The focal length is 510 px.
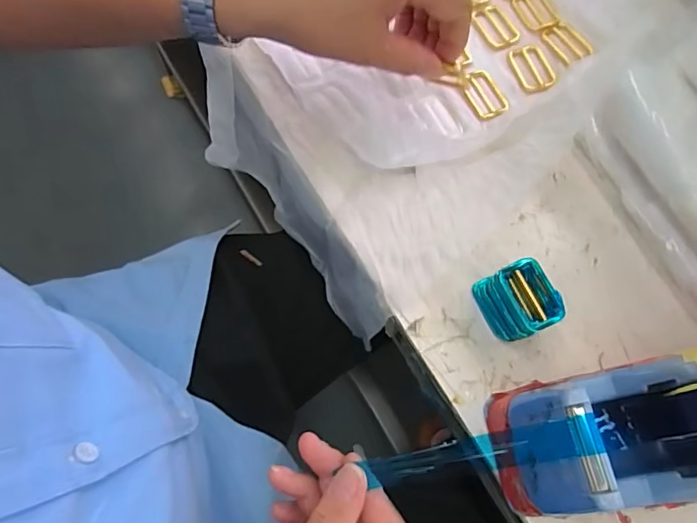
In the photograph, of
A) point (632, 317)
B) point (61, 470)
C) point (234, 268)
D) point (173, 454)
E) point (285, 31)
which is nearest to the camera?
point (61, 470)

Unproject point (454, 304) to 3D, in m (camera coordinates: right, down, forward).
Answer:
(0.075, 0.031, 0.366)

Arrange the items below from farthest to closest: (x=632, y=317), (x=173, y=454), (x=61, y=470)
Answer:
1. (x=632, y=317)
2. (x=173, y=454)
3. (x=61, y=470)

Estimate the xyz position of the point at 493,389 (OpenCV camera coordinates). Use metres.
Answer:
(0.097, 0.085, 0.341)

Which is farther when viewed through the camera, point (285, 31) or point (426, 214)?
point (426, 214)

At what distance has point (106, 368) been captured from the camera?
0.925 feet

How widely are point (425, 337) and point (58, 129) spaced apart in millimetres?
1310

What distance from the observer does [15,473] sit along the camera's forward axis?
212mm

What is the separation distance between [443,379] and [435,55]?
0.223 metres

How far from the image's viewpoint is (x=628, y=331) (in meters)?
0.359

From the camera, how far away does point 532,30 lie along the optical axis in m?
0.449

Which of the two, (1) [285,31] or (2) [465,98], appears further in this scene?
(2) [465,98]

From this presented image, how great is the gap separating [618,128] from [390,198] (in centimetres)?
17.2

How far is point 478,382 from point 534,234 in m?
0.121

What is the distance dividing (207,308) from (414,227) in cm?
19.3

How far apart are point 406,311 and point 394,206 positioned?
77 millimetres

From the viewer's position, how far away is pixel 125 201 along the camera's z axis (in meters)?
1.315

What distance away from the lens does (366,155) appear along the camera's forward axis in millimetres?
374

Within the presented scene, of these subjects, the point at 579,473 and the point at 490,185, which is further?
the point at 490,185

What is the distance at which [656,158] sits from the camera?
353 mm

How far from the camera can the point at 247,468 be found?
391mm

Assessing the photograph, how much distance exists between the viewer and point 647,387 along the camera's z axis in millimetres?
281

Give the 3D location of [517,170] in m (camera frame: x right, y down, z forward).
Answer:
(0.121, -0.065, 0.369)
